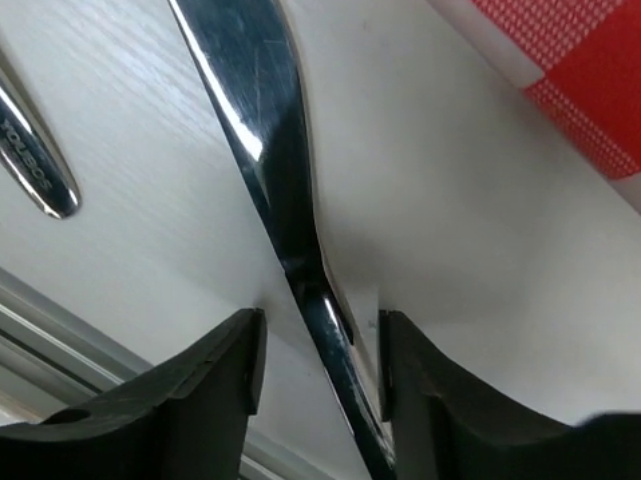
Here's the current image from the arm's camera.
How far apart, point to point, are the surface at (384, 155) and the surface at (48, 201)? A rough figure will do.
90 mm
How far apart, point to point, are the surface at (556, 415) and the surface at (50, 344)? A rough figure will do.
161 mm
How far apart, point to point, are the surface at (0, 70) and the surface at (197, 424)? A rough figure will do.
98 mm
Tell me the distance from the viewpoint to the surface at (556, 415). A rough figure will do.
155 mm
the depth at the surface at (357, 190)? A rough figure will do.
130 mm
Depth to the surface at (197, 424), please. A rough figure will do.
88 mm
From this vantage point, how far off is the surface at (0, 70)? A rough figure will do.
127 mm
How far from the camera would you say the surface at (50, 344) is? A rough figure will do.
171 mm
